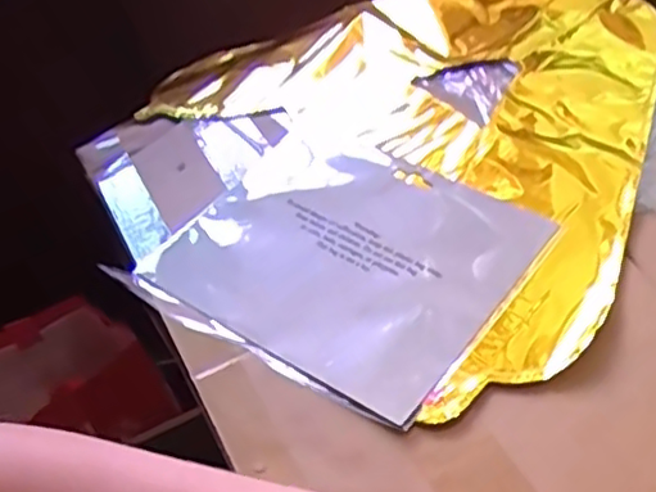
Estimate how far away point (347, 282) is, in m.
0.452
